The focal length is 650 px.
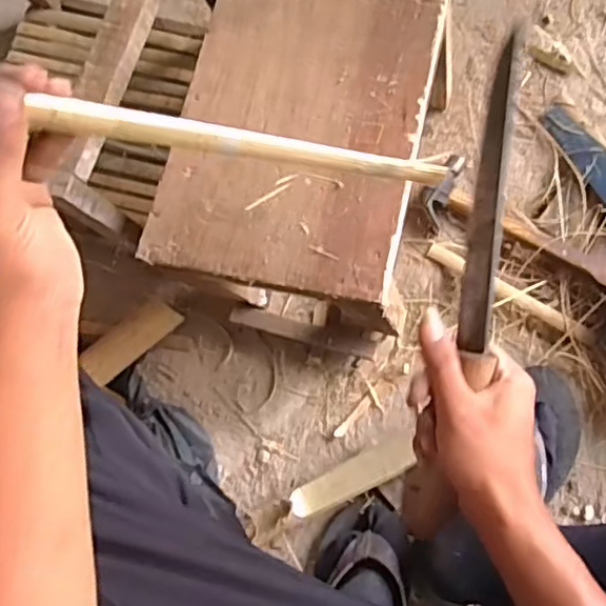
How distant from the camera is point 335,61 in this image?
1.963ft

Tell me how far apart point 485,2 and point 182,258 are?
0.540 m

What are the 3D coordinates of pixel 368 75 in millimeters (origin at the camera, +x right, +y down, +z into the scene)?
(63, -214, 589)

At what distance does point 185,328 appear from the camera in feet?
2.629

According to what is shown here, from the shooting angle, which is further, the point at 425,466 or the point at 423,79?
the point at 423,79

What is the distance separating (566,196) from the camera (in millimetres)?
743

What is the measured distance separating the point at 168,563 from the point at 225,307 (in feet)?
1.385

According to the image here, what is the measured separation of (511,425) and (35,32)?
0.822 m

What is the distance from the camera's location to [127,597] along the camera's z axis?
39.0 cm

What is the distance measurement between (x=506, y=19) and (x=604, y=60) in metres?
0.141

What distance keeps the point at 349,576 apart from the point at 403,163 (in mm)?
437

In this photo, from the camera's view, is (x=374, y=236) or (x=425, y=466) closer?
(x=425, y=466)

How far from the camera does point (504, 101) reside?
0.437m

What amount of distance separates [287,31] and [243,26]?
0.043 meters

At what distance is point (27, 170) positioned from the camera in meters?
0.334

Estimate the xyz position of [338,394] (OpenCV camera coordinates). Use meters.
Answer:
(0.047, 0.105, 0.788)

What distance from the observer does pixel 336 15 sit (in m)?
0.607

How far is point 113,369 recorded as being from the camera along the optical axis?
78.3 cm

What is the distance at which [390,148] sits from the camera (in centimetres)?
57.2

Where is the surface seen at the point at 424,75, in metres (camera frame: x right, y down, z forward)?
(0.114, -0.213, 0.579)
